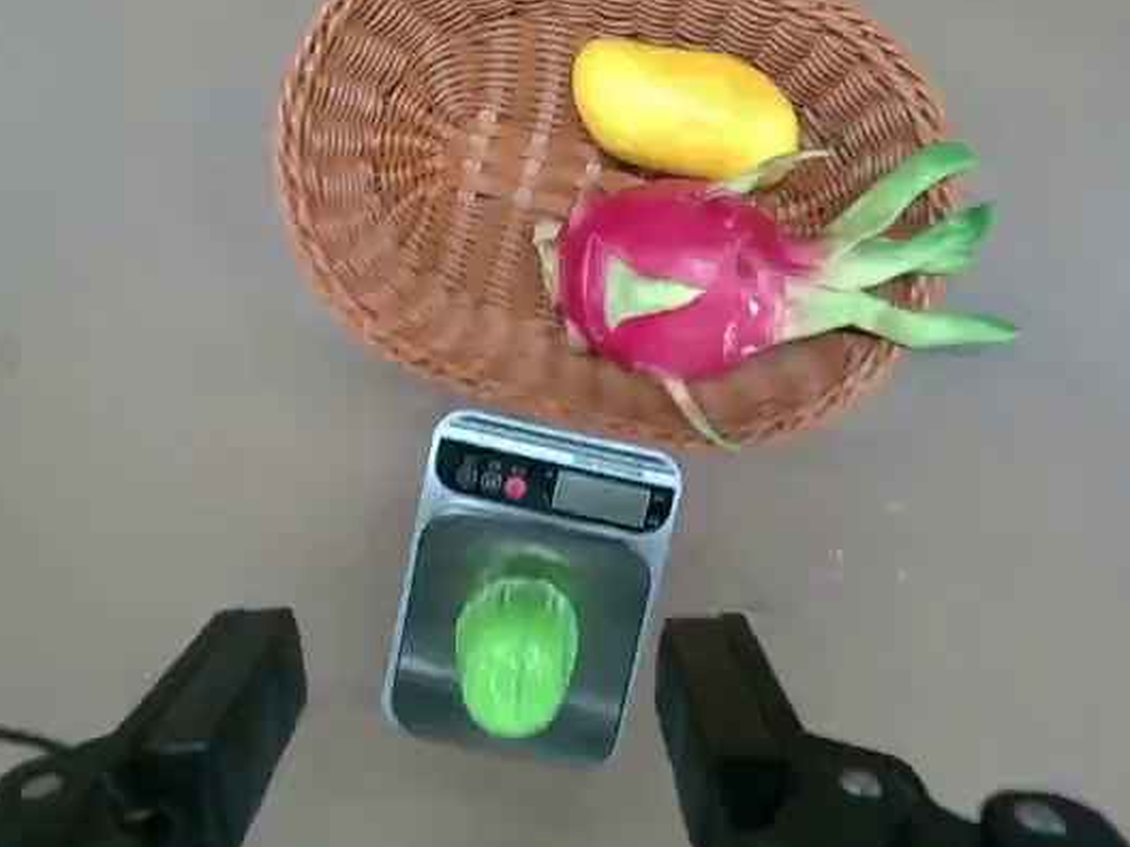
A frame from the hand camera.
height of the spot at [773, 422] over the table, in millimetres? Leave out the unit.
67
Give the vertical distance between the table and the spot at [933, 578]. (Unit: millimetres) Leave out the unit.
0
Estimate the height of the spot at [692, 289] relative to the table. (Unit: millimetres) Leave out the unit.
133
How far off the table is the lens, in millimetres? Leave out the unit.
491
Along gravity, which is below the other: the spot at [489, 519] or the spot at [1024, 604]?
spot at [1024, 604]
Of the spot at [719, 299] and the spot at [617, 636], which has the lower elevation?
spot at [617, 636]
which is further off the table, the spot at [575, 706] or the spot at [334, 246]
spot at [334, 246]
